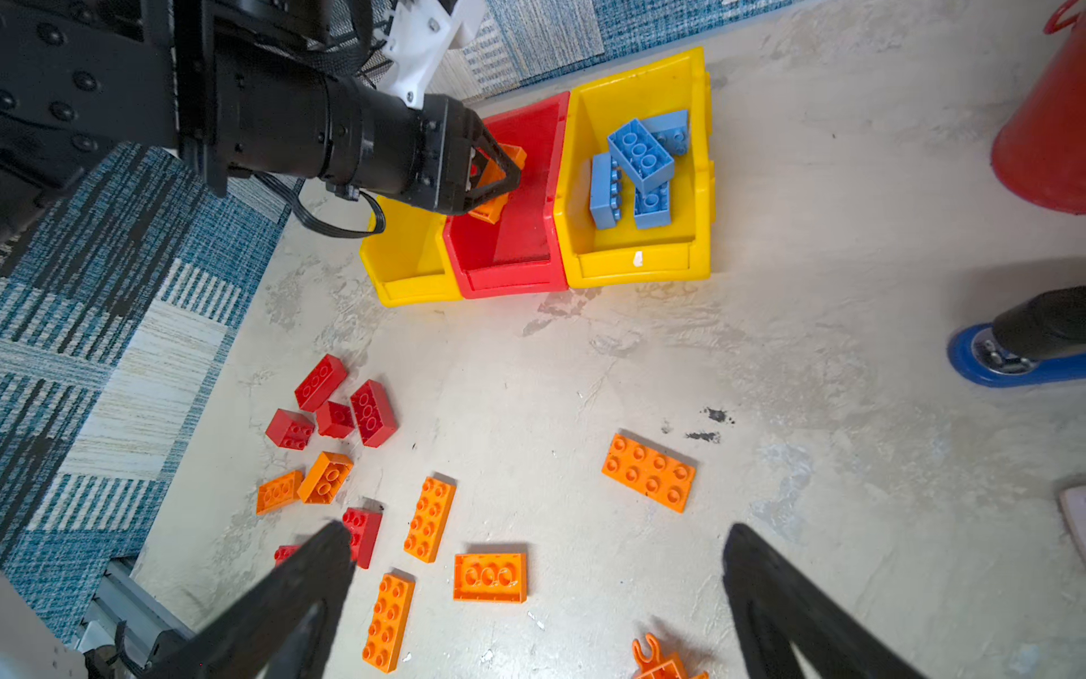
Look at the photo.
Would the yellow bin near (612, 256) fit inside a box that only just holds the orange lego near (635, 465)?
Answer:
no
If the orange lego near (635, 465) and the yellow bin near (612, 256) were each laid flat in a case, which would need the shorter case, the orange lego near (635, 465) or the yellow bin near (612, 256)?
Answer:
the orange lego
